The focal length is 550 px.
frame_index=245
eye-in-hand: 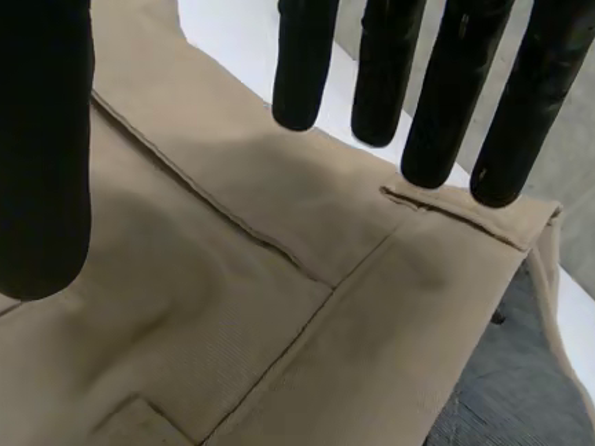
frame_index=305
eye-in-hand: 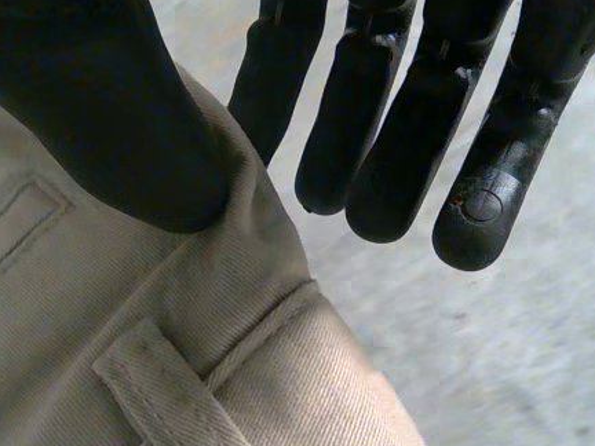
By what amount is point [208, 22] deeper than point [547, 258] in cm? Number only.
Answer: 19.5
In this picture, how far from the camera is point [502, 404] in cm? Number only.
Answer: 60.6
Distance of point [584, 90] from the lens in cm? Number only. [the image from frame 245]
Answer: 57.4
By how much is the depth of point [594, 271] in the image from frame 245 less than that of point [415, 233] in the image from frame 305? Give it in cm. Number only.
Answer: 13.8
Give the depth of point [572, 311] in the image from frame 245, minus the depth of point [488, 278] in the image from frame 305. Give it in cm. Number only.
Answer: -17.7
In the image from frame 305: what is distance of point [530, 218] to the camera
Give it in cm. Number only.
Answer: 67.8
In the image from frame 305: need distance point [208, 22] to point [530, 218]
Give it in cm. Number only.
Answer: 55.3
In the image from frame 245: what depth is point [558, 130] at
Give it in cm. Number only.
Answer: 59.1
